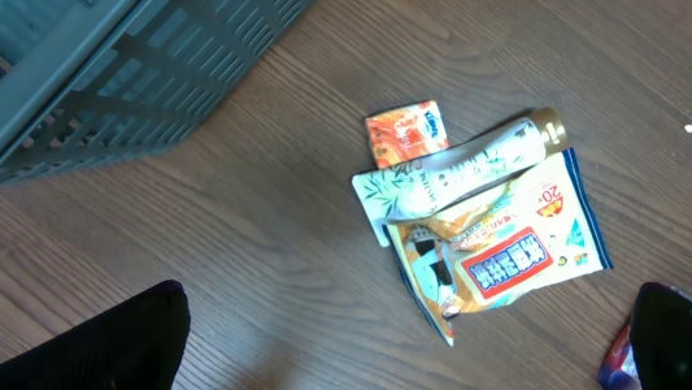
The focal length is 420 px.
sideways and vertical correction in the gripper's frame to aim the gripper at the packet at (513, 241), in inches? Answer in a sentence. The in-plane displacement from the gripper axis to the packet at (513, 241) amounts to 4.2 in right and 7.3 in down.
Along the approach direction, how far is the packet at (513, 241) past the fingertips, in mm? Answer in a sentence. The along-axis distance from the fingertips to the packet at (513, 241) works out to 268 mm.
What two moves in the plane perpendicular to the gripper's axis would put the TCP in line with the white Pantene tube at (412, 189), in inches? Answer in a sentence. To line the gripper up with the white Pantene tube at (412, 189) in its own frame, it should move 0.3 in right and 5.3 in down.
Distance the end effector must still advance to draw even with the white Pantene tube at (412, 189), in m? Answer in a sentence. In the pointing direction, the distance still to close between the jaws and the white Pantene tube at (412, 189) is 0.284 m.
